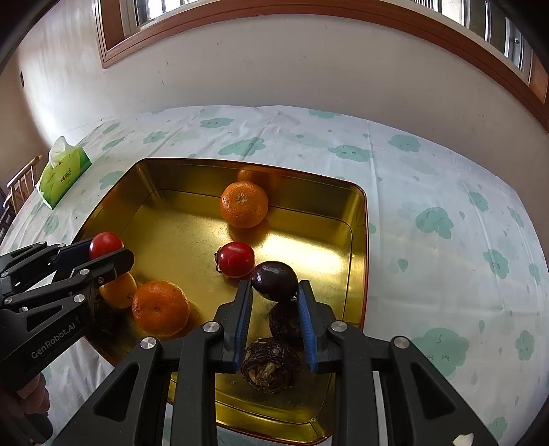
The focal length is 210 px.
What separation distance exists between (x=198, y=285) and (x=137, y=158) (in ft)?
0.920

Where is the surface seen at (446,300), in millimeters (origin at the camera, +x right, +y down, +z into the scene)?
(161, 63, 140)

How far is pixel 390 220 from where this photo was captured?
19.8cm

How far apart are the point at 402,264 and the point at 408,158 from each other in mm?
201

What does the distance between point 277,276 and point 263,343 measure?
1.63 inches

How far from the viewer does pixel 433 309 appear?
0.137 meters

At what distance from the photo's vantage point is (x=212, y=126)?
0.337 metres

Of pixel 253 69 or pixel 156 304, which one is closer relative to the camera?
pixel 156 304

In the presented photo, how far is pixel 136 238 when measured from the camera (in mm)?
192

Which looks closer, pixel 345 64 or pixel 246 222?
pixel 246 222

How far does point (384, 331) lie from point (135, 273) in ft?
0.728

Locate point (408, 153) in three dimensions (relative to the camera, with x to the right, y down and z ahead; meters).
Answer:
(0.220, -0.129, 0.277)

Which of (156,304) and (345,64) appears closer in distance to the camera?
(156,304)

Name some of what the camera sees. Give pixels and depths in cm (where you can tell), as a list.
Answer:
- green tissue pack (63, 173)
- wooden chair (20, 181)
- gold tin tray (164, 219): 20.5 cm
- smooth dark purple fruit (274, 280): 11.4 cm
- red tomato (104, 243): 12.4 cm

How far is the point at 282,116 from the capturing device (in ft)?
1.114

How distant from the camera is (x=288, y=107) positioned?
0.358m

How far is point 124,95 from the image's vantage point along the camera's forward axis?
545mm

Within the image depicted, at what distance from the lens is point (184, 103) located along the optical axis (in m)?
0.538
